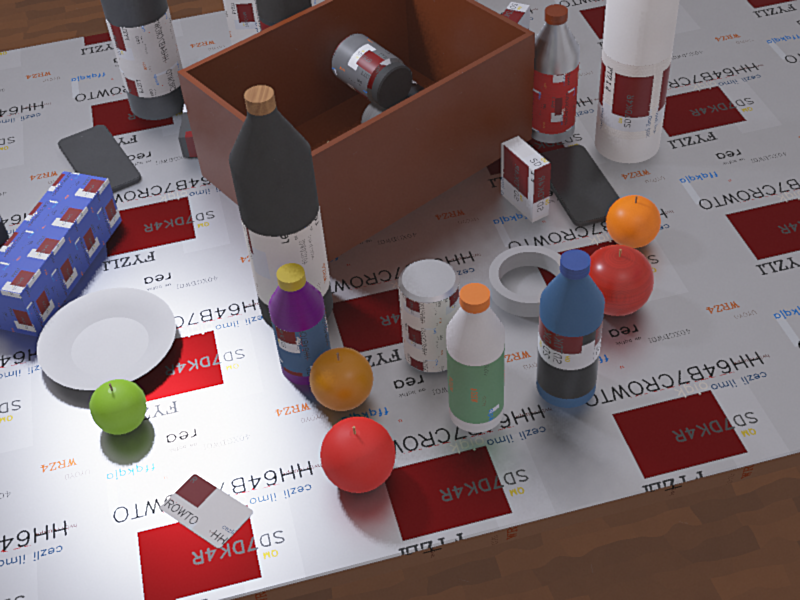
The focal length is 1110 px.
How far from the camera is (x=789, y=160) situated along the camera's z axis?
1.487 m

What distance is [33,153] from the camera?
159.5 cm

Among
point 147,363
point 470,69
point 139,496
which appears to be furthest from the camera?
point 470,69

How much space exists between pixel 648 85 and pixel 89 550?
870mm

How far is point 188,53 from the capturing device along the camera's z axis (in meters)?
1.753

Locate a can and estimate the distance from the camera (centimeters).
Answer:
(427, 312), 118.8 centimeters

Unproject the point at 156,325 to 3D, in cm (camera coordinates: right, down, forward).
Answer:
(-29.0, 3.0, 132.7)

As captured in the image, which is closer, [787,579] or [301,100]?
[301,100]

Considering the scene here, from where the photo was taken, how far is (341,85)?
1.612m

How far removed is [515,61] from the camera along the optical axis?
4.707 feet

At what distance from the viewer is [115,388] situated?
1200 millimetres

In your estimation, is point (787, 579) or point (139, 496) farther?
point (787, 579)

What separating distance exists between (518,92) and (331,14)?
0.282m

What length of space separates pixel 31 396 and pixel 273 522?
344mm

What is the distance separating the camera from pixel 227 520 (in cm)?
114.0

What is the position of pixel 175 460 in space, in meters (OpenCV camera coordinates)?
(-0.242, 0.173, 1.198)

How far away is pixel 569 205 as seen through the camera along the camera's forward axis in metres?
1.437

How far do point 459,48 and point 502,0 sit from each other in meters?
0.292
